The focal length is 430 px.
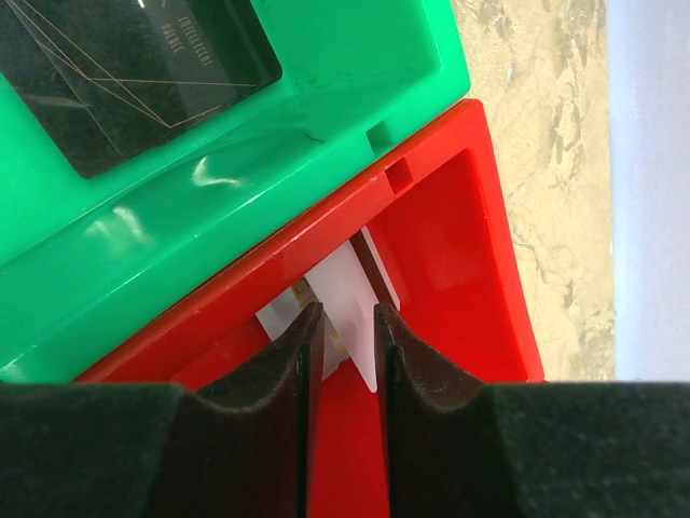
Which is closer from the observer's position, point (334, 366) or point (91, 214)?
point (91, 214)

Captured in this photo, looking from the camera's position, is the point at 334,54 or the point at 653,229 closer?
the point at 334,54

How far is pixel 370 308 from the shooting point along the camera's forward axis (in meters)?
0.186

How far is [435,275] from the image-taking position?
164 mm

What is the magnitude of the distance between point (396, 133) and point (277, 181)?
32mm

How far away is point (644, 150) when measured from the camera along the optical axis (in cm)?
33.3

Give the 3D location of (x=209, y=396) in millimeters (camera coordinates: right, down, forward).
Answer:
(-24, 22, 71)

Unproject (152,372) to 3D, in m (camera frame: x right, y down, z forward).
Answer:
(-0.037, 0.020, 0.078)

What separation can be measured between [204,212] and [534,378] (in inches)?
5.52

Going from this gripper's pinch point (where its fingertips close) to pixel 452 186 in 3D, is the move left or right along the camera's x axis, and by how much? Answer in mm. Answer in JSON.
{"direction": "right", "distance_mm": 31}

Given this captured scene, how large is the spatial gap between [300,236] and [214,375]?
10.1cm

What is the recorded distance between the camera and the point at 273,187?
0.085 m

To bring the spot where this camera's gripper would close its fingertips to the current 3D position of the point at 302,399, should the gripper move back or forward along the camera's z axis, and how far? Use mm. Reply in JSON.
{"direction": "back", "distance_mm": 64}

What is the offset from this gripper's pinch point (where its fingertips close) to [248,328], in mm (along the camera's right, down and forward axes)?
(-40, 9, 18)

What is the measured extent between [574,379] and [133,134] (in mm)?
386

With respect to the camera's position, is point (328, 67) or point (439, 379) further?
point (328, 67)

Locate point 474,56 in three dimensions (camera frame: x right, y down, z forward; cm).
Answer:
(6.4, -10.7, 21.7)

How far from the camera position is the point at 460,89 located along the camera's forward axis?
0.108m

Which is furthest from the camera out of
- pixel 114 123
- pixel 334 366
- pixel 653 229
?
pixel 653 229

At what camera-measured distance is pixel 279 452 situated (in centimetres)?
6.2

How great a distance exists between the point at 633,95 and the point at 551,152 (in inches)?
4.23

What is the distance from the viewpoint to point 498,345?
0.162 metres

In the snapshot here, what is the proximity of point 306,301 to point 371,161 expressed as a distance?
85 mm

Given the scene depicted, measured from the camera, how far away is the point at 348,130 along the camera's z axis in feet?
0.305

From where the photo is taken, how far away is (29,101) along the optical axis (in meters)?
0.113

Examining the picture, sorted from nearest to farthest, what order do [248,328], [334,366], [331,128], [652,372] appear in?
[331,128] < [248,328] < [334,366] < [652,372]

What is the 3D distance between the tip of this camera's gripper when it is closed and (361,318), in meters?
0.034
